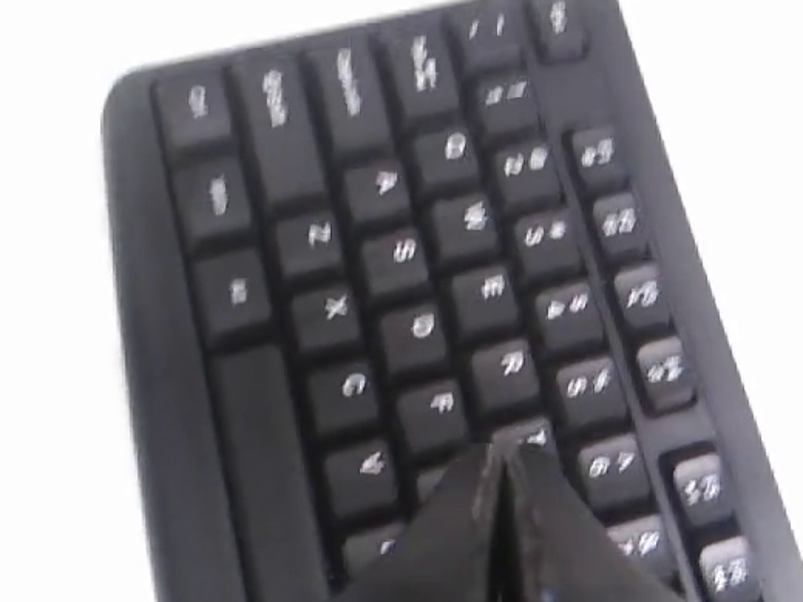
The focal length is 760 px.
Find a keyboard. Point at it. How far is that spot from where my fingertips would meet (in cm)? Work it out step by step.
Where the fingertips would meet: at (503, 539), depth ≈ 12.0 cm
Keyboard: at (403, 240), depth ≈ 18.8 cm
Ahead = object depth − fingertip depth = 18.8 − 12.0 = 6.8 cm
Right of the fingertips ≈ -2.4 cm
Down from the fingertips ≈ -5.5 cm
Distance = √(ahead² + right² + down²) = √(6.8² + (-2.4)² + (-5.5)²) = 9.1 cm
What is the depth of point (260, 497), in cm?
17.3
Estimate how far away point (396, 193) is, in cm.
19.0
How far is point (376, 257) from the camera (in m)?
0.19
